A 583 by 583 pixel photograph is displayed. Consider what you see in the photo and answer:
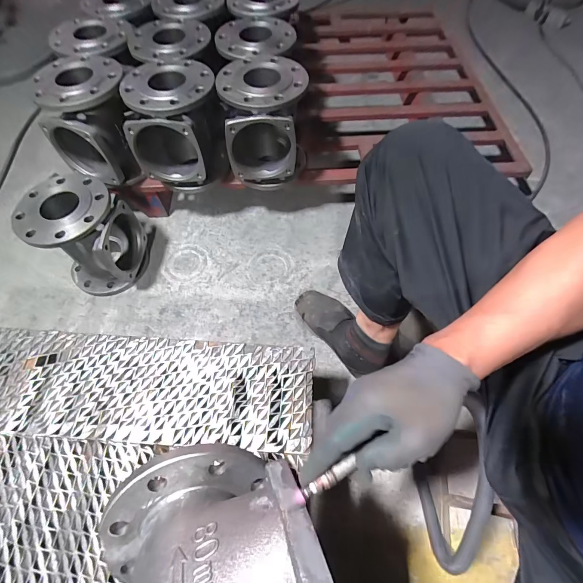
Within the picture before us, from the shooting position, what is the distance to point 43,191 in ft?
2.228

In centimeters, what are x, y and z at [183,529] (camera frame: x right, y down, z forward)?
(-10.1, 22.3, 30.3)

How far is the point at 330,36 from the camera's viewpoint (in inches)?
53.22

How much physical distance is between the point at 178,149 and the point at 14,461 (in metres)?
0.693

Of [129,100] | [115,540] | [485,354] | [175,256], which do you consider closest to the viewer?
[485,354]

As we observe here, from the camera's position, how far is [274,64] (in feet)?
2.346

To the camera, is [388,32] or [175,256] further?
[388,32]

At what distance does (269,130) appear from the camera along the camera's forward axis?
0.776 m

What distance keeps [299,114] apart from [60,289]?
809 millimetres

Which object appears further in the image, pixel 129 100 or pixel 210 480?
pixel 129 100

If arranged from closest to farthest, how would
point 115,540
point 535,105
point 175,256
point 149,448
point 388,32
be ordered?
point 115,540 → point 149,448 → point 175,256 → point 535,105 → point 388,32

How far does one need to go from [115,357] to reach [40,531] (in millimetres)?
242

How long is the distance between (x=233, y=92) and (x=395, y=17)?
1193mm

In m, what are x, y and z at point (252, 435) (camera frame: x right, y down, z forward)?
(-0.058, 0.217, 0.487)

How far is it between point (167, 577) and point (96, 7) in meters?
1.154

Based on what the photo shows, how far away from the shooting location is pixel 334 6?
155.5 centimetres

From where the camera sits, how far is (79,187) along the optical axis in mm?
698

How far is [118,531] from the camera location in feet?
1.116

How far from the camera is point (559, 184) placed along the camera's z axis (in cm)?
103.7

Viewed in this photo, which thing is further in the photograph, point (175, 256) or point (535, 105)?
point (535, 105)

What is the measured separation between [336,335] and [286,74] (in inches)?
22.35

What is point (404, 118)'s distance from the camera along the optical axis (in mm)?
1080

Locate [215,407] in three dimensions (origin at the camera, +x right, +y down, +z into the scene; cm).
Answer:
(-11.9, 18.2, 50.7)
